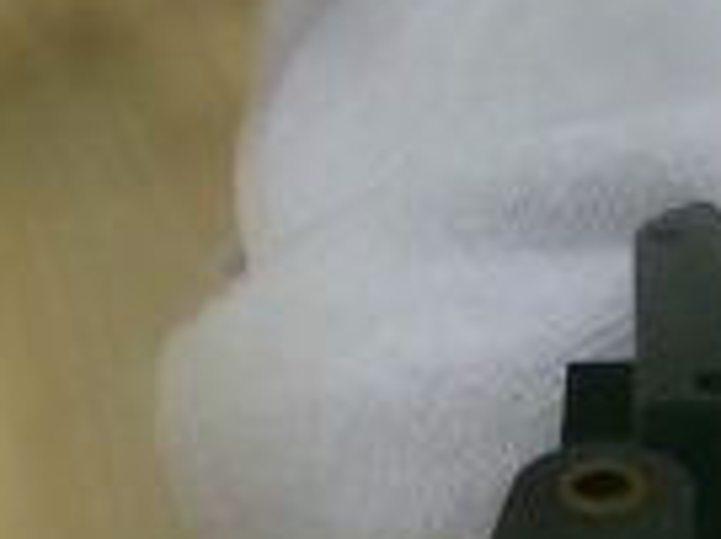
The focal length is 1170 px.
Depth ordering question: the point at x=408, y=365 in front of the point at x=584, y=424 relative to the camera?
No.
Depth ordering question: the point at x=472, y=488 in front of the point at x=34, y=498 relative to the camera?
Yes.
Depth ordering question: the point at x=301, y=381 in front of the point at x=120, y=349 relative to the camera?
Yes.
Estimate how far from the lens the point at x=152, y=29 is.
Estimated at 13.1 in.
